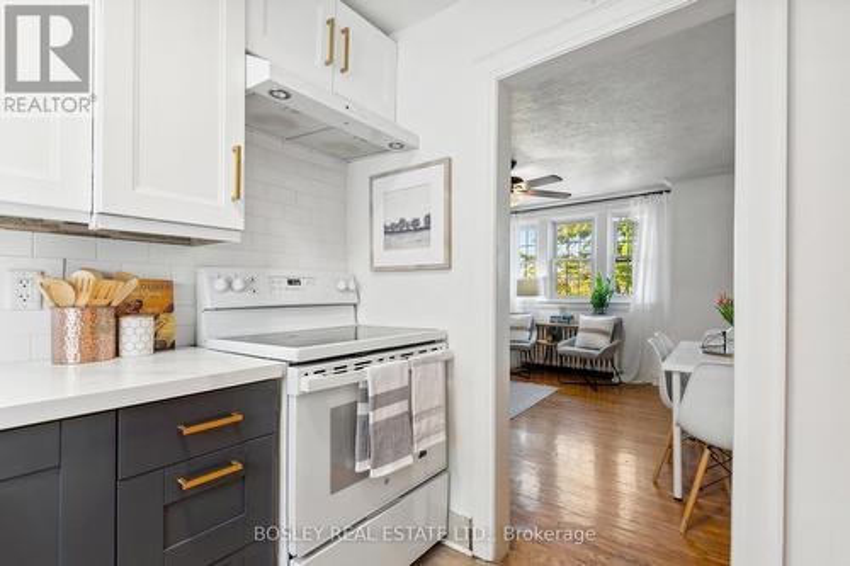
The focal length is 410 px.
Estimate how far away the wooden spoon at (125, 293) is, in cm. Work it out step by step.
Edges: (134, 277), (114, 306)
Real size across the view ~ 11.9 cm
Size in pixels = sqrt((134 - 114)**2 + (306 - 277)**2) = 35 px
Distance = focal length * real size / size in pixels = 410 * 11.9 / 35 = 139.4 cm
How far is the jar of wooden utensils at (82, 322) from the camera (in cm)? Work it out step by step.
Edges: (39, 284), (137, 284)
Real size across the view ~ 30.2 cm
Size in pixels = 137 - 39 = 98 px
Distance = focal length * real size / size in pixels = 410 * 30.2 / 98 = 126.3 cm
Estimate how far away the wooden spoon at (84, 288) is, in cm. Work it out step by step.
Edges: (82, 269), (82, 307)
Real size across the view ~ 11.8 cm
Size in pixels = 307 - 269 = 38 px
Distance = focal length * real size / size in pixels = 410 * 11.8 / 38 = 127.3 cm
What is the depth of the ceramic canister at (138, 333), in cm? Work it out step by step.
Edges: (136, 315), (136, 356)
Real size across the view ~ 14.1 cm
Size in pixels = 356 - 315 = 41 px
Distance = focal length * real size / size in pixels = 410 * 14.1 / 41 = 141.0 cm
